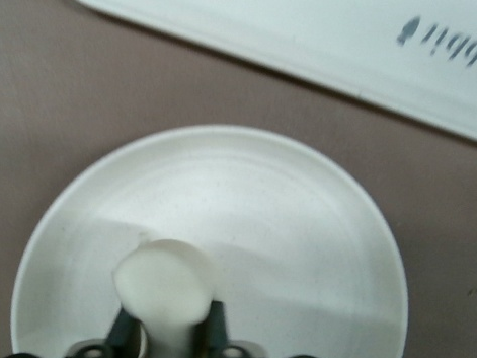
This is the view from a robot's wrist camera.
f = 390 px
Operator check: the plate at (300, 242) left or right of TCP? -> Should be right.
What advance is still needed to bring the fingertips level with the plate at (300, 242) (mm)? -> Close to 41 mm.
